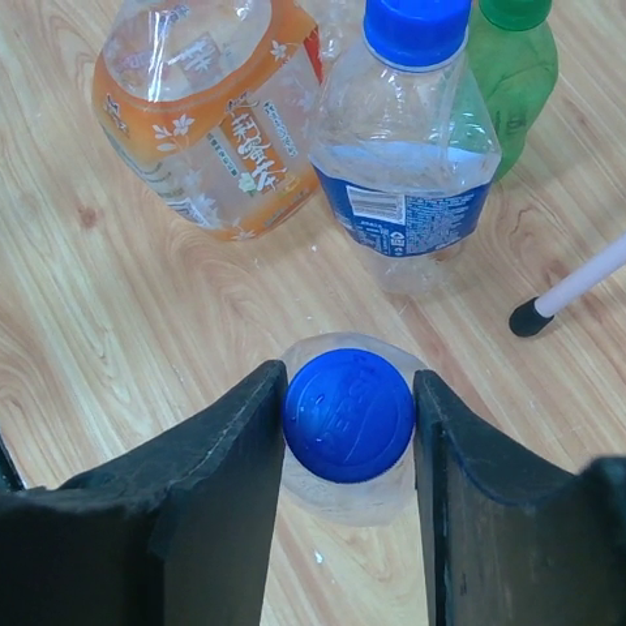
> From this vantage point, how far off is the green bottle? (Unit: inches) Leave out the unit.
10.1
> Would you say the blue cap near <347, 397> is less than 0.8 in from the gripper's fingertips? Answer yes or no.
no
> Sideways move to line up with the green bottle, please. (Unit: inches) Leave out the unit. Count right as positive.
2.8
